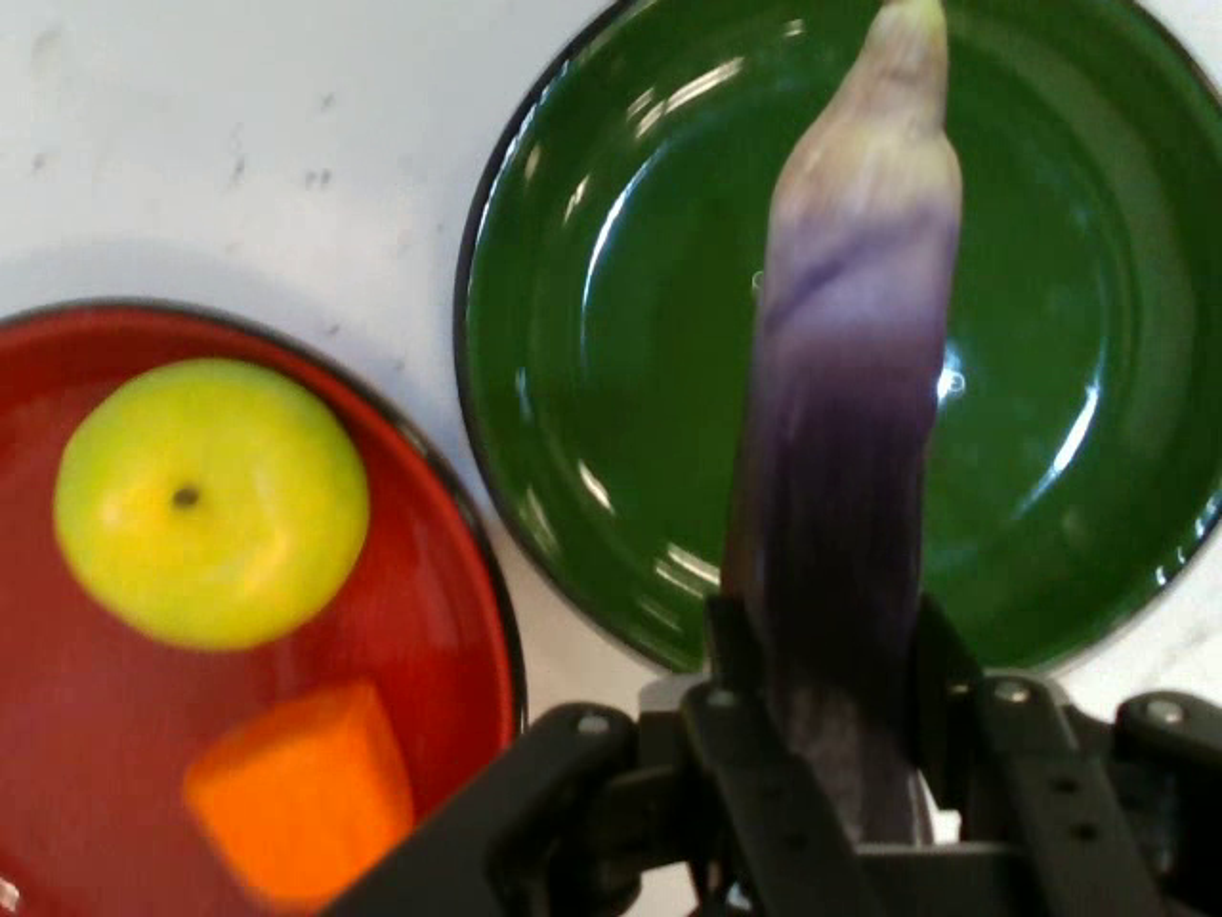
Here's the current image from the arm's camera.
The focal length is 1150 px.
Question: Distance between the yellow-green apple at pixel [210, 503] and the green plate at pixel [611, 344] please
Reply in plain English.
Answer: The Euclidean distance from the yellow-green apple to the green plate at pixel [611, 344] measures 125 millimetres.

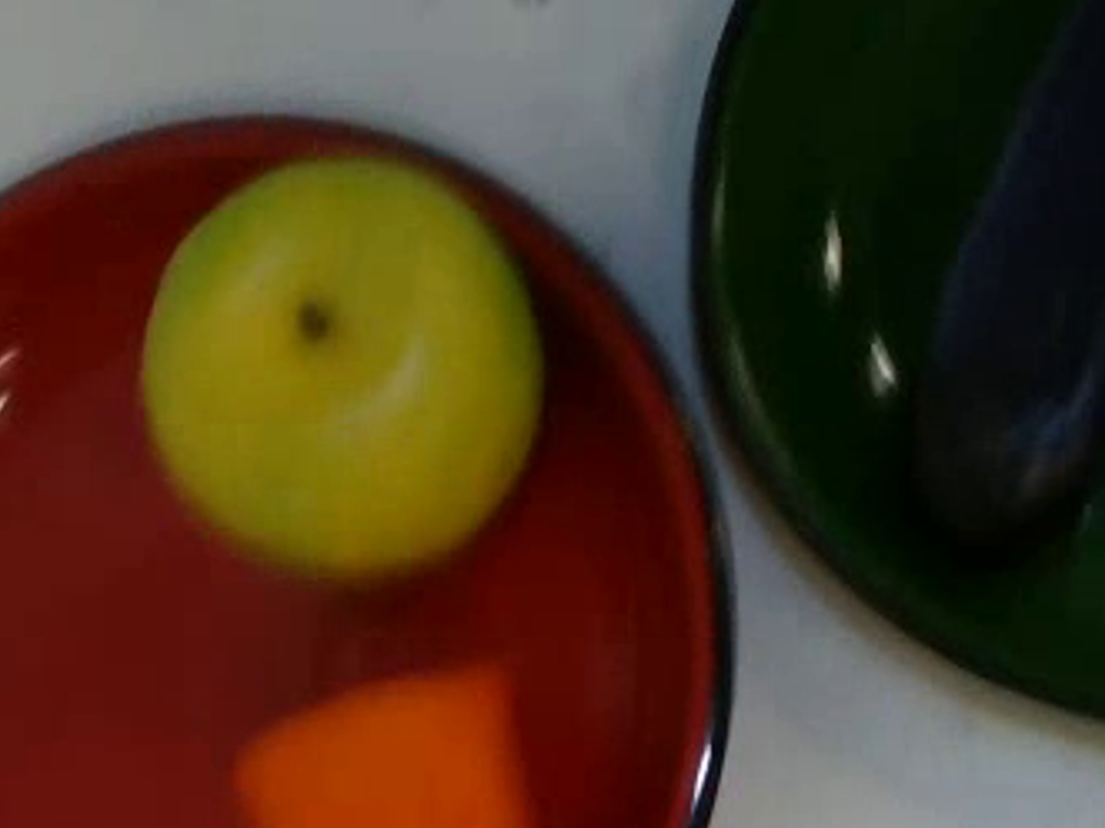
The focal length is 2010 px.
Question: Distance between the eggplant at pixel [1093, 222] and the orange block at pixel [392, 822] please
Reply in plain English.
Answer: The Euclidean distance from the eggplant to the orange block measures 176 millimetres.

